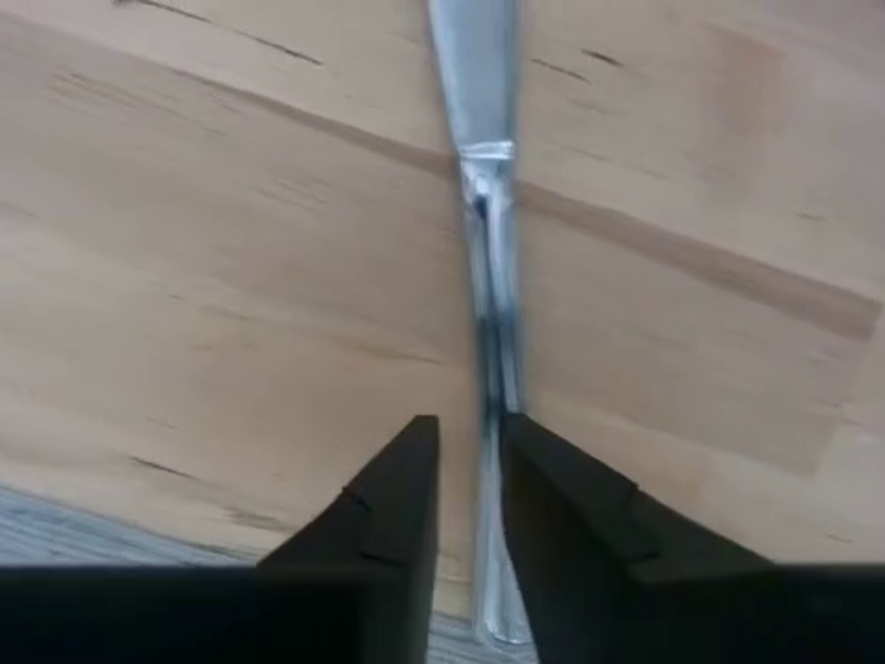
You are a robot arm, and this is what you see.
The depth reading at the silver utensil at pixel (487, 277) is 13.2 cm.
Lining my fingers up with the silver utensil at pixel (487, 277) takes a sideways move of 0.7 cm to the right.
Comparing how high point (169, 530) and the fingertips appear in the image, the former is lower.
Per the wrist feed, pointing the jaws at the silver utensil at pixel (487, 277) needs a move up.
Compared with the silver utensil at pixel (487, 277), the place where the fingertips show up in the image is lower.
